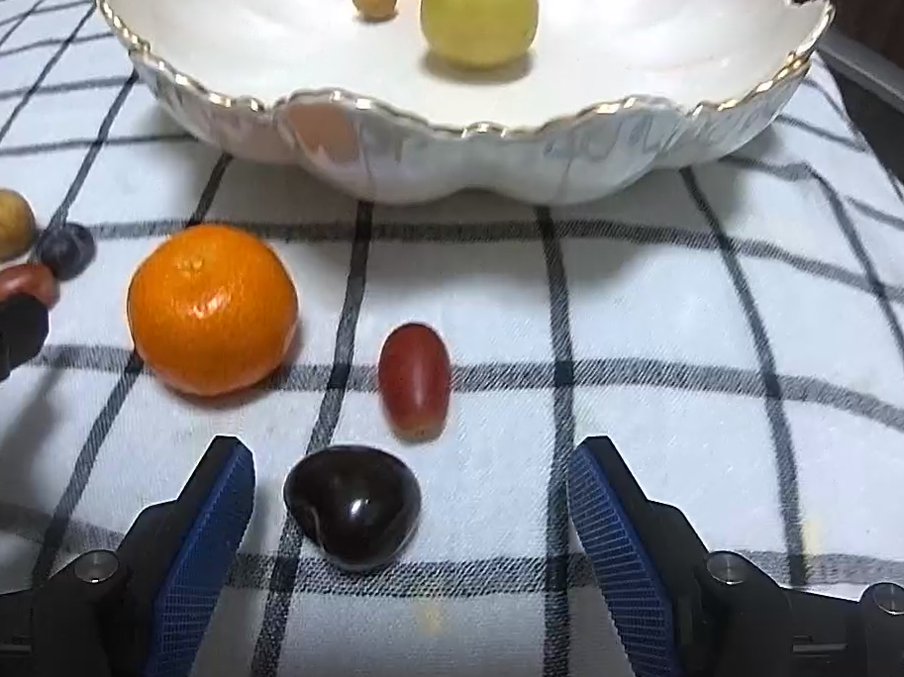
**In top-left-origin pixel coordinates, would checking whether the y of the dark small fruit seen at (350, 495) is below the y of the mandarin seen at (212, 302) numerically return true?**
no

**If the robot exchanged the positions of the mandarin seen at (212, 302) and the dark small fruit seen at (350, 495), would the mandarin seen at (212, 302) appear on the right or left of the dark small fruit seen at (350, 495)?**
right

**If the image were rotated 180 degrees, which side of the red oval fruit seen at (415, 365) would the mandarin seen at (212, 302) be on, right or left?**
right

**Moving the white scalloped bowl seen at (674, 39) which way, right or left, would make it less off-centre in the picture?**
left

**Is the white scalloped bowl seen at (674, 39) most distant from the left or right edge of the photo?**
left

